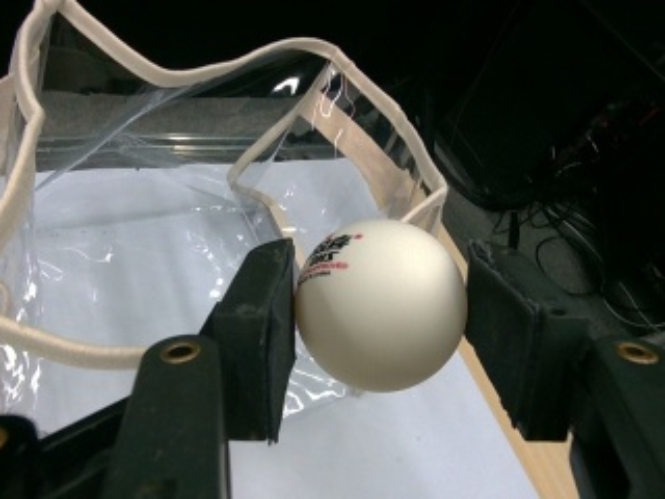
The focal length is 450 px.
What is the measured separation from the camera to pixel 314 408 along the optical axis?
357 millimetres

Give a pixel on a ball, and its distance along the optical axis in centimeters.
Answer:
(381,304), 7.8 centimeters

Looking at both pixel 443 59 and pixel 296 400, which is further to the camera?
pixel 443 59

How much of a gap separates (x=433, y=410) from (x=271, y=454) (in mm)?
147

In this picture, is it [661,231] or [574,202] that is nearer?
[661,231]

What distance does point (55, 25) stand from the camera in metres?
0.250

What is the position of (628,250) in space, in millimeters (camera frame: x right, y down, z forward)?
(984, 4, 1466)

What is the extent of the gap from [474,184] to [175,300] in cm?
145.7

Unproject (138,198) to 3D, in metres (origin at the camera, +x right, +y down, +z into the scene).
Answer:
(-0.174, -0.046, 0.410)

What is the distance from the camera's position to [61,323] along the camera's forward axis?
33.2 cm

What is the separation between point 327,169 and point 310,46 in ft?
0.648

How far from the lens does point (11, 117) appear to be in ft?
0.776

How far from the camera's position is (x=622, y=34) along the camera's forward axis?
903mm

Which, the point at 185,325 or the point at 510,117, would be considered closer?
the point at 185,325

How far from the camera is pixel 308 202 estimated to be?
485 millimetres

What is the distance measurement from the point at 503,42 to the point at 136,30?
40.28 inches

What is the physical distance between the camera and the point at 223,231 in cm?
42.6

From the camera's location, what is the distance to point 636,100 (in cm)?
156.4
